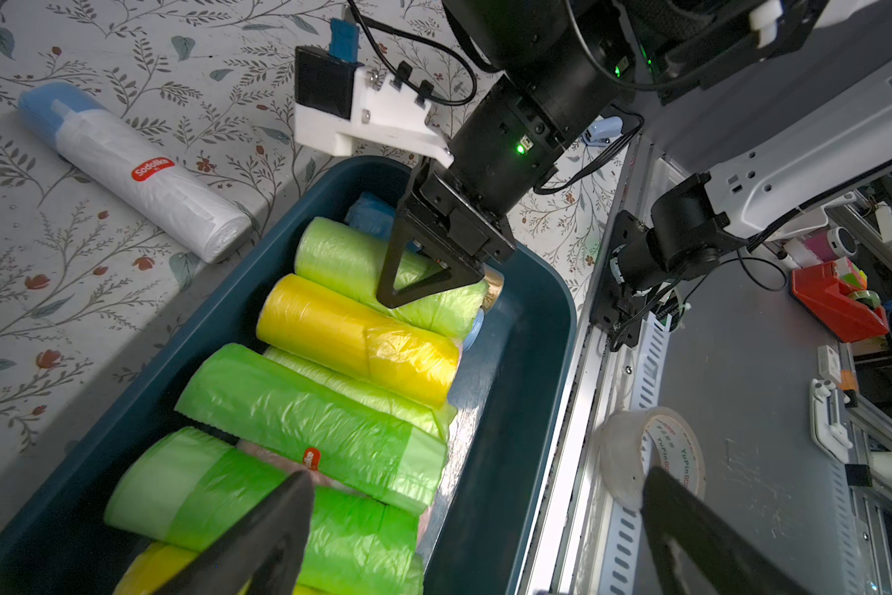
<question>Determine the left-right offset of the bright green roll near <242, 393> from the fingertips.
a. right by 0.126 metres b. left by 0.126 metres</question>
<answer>b</answer>
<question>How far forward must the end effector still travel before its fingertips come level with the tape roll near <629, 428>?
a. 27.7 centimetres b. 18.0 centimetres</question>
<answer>b</answer>
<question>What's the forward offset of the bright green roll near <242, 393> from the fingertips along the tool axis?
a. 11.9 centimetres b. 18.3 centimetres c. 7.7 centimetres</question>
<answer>c</answer>
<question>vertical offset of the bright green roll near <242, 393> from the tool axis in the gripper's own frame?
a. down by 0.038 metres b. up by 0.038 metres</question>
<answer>a</answer>
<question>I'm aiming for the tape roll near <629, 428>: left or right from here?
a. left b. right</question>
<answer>b</answer>
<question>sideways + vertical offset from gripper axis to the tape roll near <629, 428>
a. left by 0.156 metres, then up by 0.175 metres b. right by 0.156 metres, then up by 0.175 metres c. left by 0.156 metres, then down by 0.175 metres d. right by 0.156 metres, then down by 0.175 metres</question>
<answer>d</answer>
